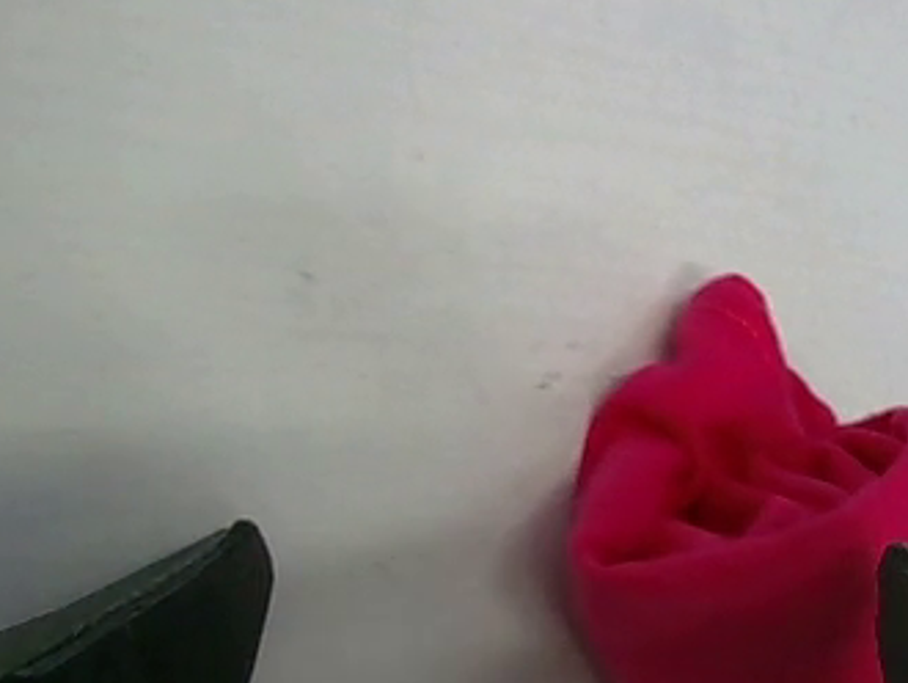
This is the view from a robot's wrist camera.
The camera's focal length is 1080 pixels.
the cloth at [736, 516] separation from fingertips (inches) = 1.8
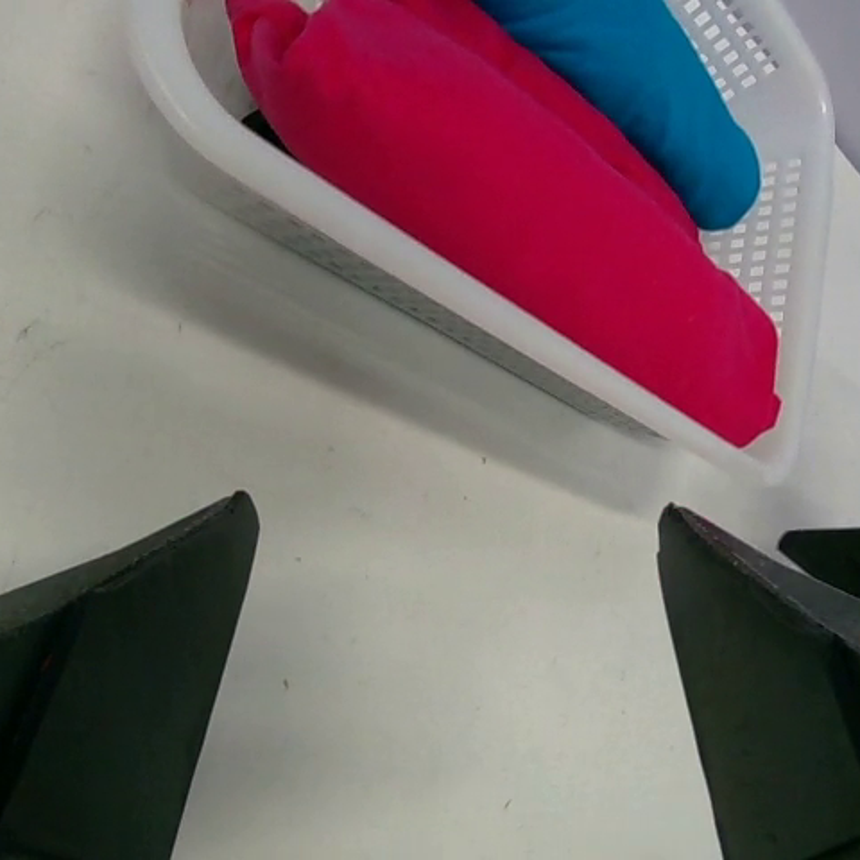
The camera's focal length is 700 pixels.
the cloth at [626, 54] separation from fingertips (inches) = 11.3
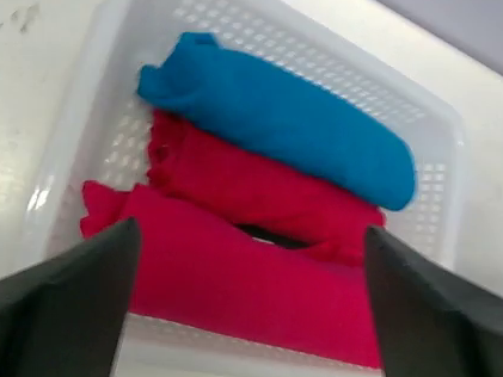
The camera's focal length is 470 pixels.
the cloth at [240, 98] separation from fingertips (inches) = 9.0
